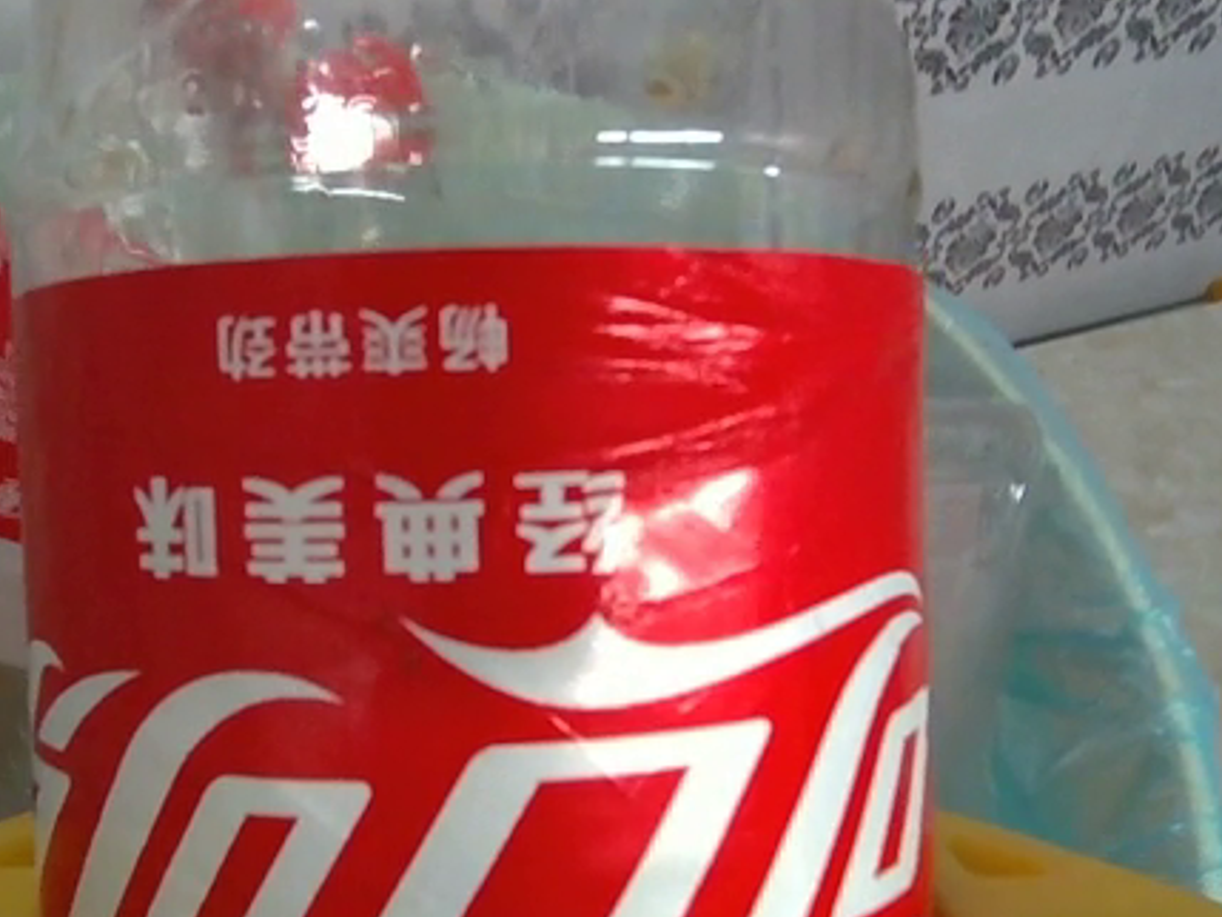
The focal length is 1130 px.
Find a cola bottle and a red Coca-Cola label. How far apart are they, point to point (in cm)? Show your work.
Cola bottle: at (465, 206), depth ~ 6.1 cm
Red Coca-Cola label: at (477, 602), depth ~ 5.2 cm
Gap in the image plane ~ 2.0 cm
Depth gap = 6.1 - 5.2 = 0.9 cm
Total distance = sqrt(gap in the image plane**2 + depth gap**2) = sqrt(2.0**2 + 0.9**2) = 2.2 cm
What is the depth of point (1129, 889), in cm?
7.5
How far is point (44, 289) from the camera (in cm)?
6.2
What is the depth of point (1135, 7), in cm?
49.8
